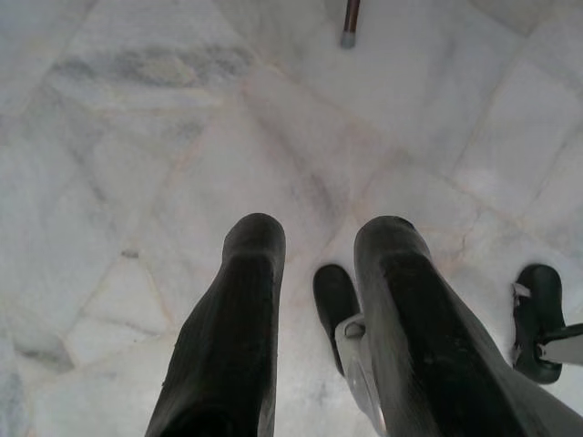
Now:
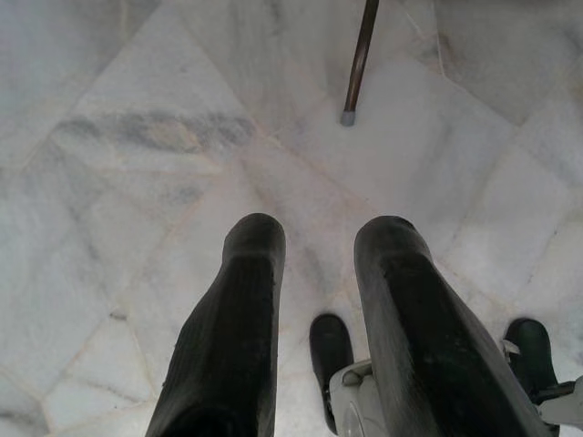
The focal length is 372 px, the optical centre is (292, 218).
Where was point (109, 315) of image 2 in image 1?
[121, 254]
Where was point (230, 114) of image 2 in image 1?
[226, 44]
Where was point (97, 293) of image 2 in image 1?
[107, 233]
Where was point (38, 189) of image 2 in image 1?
[39, 134]
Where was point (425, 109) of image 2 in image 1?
[428, 26]
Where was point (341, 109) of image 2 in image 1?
[340, 30]
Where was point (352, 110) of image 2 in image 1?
[352, 31]
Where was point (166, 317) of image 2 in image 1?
[177, 252]
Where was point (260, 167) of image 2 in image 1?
[262, 97]
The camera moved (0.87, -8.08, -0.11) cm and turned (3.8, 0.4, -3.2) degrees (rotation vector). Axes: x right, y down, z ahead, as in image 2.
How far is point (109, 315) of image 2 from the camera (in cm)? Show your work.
Same point in image 1: (121, 254)
Lens distortion: small
With the camera's turn undone = (121, 254) rotated by (-3.8, -0.4, 3.2) degrees = (114, 269)
Parallax in y = 269 − 315 = -46 px
Pixels from centre = 269 − 218 = 51 px
Depth = (focal length × move down − pixels from centre × move ahead) ÷ parallax = (372 × (-8.08) − 51 × (-0.11)) ÷ (-46) = (-3005.76 − (-5.61)) ÷ (-46) = -3000.15 ÷ (-46) = 65.2 cm
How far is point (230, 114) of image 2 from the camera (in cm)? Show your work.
Same point in image 1: (226, 44)
Lens distortion: small
With the camera's turn undone = (226, 44) rotated by (-3.8, -0.4, 3.2) degrees = (234, 70)
Parallax in y = 70 − 114 = -44 px
Pixels from centre = 70 − 218 = -148 px
Depth = (focal length × move down − pixels from centre × move ahead) ÷ parallax = (372 × (-8.08) − (-148) × (-0.11)) ÷ (-44) = (-3005.76 − 16.28) ÷ (-44) = -3022.04 ÷ (-44) = 68.7 cm
